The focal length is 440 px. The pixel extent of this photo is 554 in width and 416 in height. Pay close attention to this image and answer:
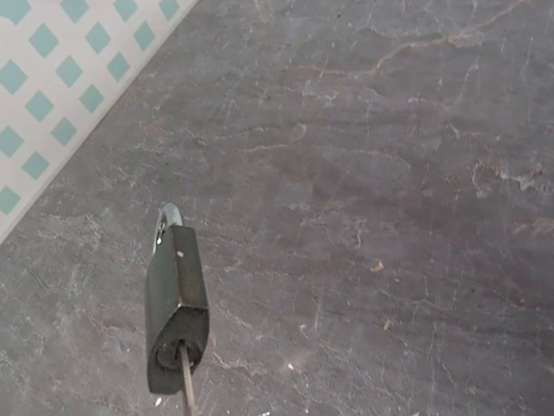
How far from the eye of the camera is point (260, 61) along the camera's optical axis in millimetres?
489

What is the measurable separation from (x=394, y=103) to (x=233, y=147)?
0.488ft

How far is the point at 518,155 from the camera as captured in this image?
1.125 ft

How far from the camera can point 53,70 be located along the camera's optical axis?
54.1cm

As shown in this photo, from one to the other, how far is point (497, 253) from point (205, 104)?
31.0cm

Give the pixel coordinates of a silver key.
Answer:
(188, 398)

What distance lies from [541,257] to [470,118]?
0.376 feet

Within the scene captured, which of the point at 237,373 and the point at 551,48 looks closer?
the point at 237,373

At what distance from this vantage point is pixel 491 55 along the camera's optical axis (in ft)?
1.291

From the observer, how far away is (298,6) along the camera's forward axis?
1.685ft

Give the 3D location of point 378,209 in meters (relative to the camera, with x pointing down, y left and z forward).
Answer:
(0.001, -0.074, 0.354)

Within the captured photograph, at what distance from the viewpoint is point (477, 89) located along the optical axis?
381 millimetres

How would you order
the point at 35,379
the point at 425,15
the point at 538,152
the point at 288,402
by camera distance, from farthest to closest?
the point at 425,15, the point at 35,379, the point at 538,152, the point at 288,402

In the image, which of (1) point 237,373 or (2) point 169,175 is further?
(2) point 169,175

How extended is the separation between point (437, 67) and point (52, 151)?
48.4cm

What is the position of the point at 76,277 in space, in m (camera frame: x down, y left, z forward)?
(0.067, 0.206, 0.417)

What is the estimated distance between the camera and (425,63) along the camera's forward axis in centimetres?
41.1

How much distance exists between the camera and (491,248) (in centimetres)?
31.6
